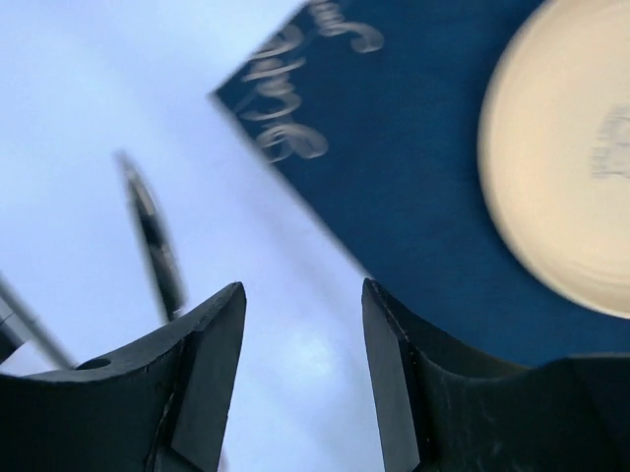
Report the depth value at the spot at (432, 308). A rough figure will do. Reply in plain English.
The camera is 25 centimetres from the spot at (432, 308).
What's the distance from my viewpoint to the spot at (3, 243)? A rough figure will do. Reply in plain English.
Around 27 centimetres.
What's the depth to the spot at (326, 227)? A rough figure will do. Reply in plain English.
The spot at (326, 227) sits about 25 centimetres away.
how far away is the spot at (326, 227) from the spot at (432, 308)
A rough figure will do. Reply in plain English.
Roughly 8 centimetres.
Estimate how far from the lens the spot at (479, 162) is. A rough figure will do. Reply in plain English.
Estimated at 23 centimetres.
